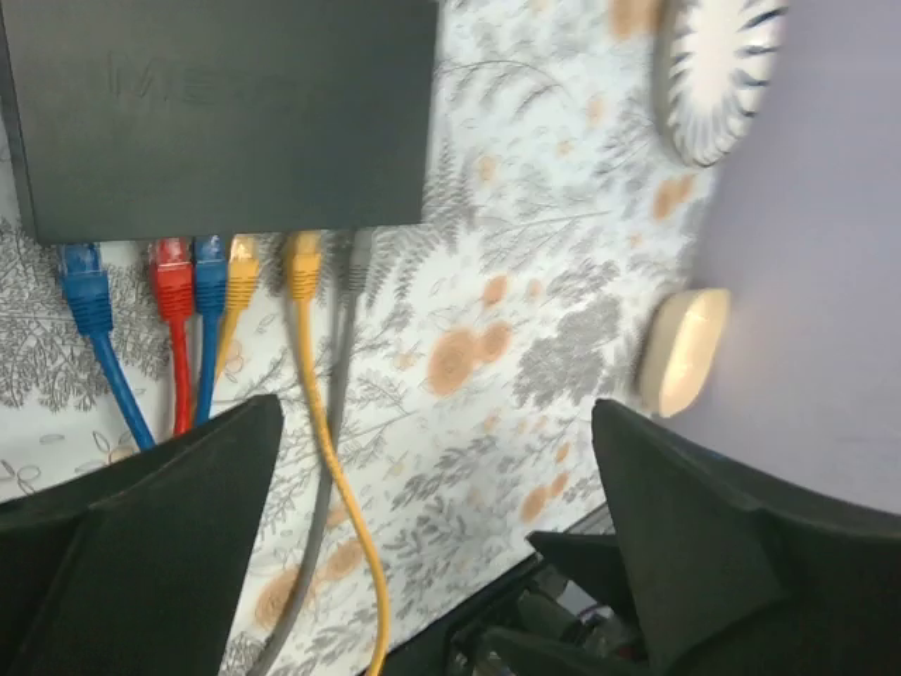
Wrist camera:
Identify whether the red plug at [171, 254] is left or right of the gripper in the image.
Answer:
left
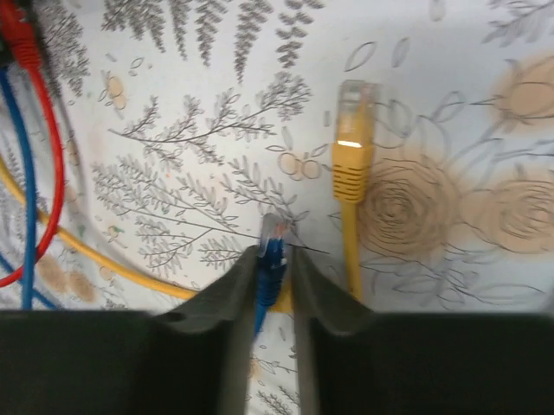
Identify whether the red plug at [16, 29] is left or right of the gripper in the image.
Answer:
left
